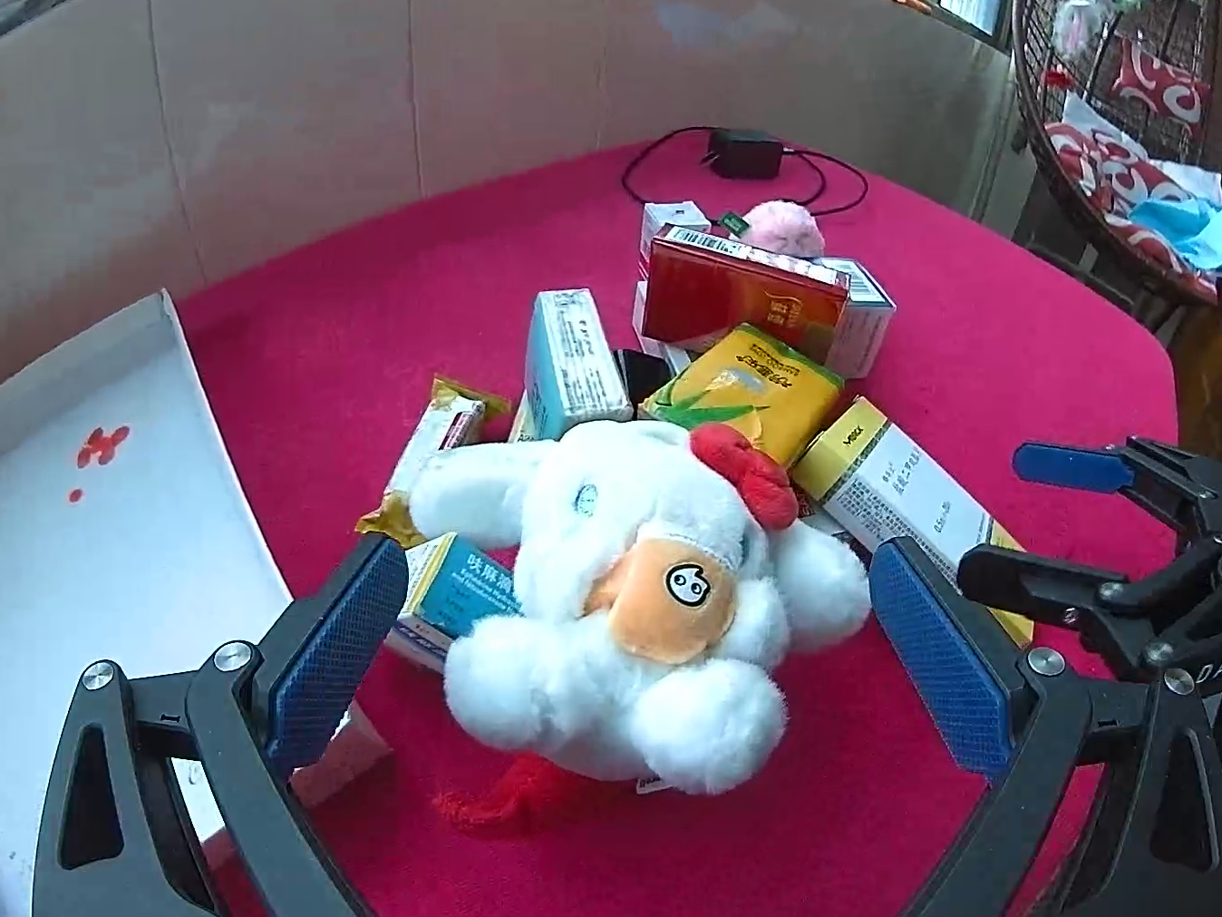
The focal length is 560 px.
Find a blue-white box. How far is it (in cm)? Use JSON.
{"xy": [567, 360], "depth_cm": 20.2}
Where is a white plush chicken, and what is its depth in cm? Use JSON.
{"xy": [644, 596], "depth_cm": 9.9}
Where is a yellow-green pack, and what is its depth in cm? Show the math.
Location: (744, 387)
Endpoints: (689, 365), (826, 421)
Apparent size = √((826 - 689)² + (421 - 365)²) = 148 px
Real size ≈ 5.7 cm
Distance from the camera = focal length · real size / apparent size = 560 · 5.7 / 148 = 21.6 cm
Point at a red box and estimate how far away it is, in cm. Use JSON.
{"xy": [744, 297], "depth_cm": 23.4}
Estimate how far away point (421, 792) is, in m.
0.137
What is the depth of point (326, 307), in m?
0.321
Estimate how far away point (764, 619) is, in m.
0.104
